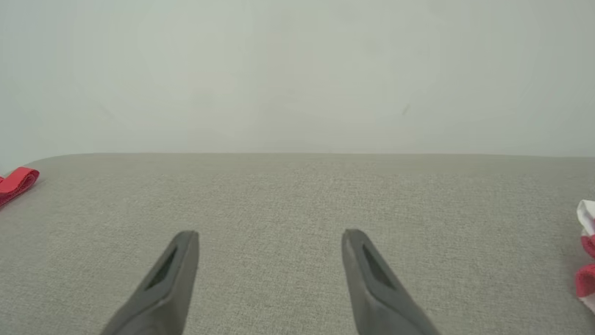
Estimate how far the spot at pixel (277, 329) lies from the spot at pixel (37, 126) in the physical scene. Give it in centimetres. Answer in JSON.
Answer:
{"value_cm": 83.4}
camera to the spot at pixel (301, 219) distance pls
Give it in centimetres. Answer in JSON.
Answer:
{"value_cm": 31.1}
What's the distance to the spot at pixel (277, 329) from the camera position (centimetres)? Answer in JSON.
Answer:
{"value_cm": 21.6}
the spot at pixel (368, 201) further from lens than the spot at pixel (37, 126)
Answer in JSON.
Answer:
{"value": false}
